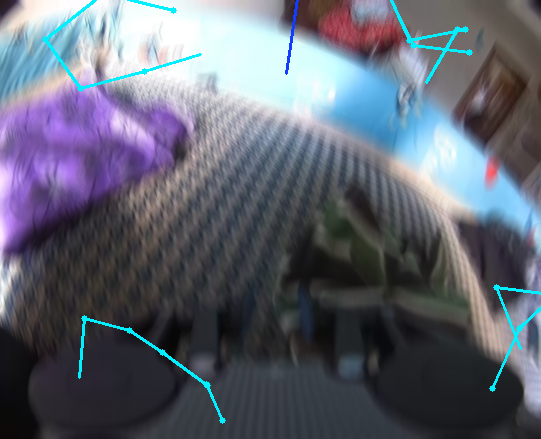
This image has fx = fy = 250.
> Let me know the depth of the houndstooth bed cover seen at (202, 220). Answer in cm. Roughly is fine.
Approximately 27 centimeters.
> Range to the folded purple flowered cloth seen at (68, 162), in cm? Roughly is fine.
Approximately 18 centimeters.
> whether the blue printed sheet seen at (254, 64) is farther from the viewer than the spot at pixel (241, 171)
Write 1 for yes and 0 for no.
1
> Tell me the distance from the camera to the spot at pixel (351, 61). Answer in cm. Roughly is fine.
Approximately 41 centimeters.
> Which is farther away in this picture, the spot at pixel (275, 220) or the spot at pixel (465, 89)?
The spot at pixel (465, 89).
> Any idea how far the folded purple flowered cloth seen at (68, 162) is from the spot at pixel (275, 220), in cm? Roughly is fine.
Approximately 25 centimeters.
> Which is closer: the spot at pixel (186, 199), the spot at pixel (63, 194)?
The spot at pixel (63, 194).
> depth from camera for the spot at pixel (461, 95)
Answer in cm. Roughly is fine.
Approximately 269 centimeters.
